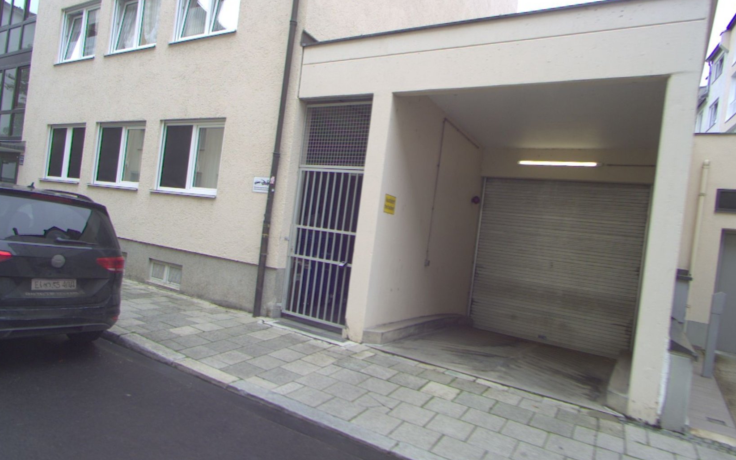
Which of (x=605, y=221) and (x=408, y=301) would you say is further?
(x=605, y=221)

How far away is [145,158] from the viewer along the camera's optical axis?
8.54 metres

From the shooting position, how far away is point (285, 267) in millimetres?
6844

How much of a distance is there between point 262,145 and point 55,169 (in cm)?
687

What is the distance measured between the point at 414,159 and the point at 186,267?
4419 millimetres

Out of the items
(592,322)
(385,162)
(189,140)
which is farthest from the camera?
(592,322)

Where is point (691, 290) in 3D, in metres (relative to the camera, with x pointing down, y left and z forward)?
(1.05, -5.78, 8.06)

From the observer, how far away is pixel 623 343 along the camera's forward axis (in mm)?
8486

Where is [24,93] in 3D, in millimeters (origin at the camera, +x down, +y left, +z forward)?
(-4086, 10678, 13489)

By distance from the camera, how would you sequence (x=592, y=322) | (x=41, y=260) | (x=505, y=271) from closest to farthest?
(x=41, y=260) → (x=592, y=322) → (x=505, y=271)

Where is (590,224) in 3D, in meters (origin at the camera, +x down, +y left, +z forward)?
(-0.10, -4.41, 8.93)

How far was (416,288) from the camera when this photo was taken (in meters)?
7.30

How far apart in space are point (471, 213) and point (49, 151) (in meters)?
10.3

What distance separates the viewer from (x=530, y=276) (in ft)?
30.9

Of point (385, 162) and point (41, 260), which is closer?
point (41, 260)

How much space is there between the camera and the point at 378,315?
618cm

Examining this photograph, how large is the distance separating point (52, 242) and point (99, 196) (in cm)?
600

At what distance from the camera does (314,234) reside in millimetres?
8187

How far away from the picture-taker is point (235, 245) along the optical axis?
721cm

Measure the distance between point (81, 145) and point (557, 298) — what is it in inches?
435

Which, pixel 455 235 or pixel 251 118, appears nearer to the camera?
pixel 251 118

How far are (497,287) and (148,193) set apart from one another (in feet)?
24.5

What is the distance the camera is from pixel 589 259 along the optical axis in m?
8.86
